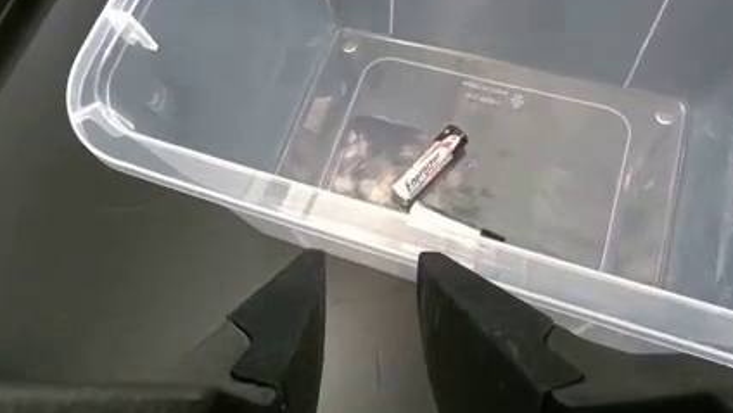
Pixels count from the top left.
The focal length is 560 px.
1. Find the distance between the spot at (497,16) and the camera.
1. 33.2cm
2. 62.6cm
1
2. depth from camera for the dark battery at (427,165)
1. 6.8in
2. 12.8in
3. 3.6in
2
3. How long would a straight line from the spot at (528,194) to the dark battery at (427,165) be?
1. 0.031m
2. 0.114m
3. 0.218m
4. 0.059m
4
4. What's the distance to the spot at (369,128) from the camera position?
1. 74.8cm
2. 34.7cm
2
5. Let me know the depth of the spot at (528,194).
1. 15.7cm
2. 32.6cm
2
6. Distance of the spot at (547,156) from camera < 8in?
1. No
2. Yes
1
